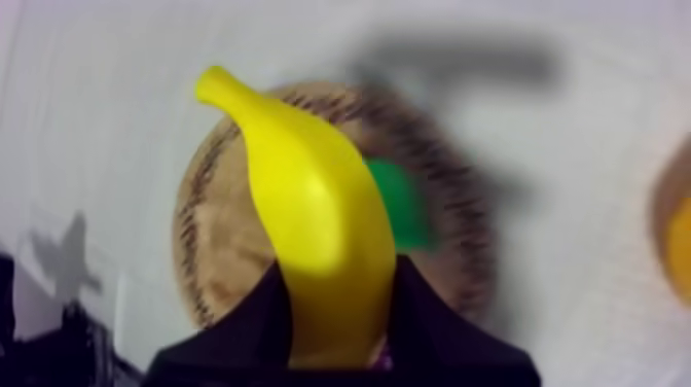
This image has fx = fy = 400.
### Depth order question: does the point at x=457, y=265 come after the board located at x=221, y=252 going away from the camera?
Nope.

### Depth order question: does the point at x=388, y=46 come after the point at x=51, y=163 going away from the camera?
Nope.

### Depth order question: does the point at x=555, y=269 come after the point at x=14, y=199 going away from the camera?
Nope.

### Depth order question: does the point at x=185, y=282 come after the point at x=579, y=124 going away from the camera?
Yep.

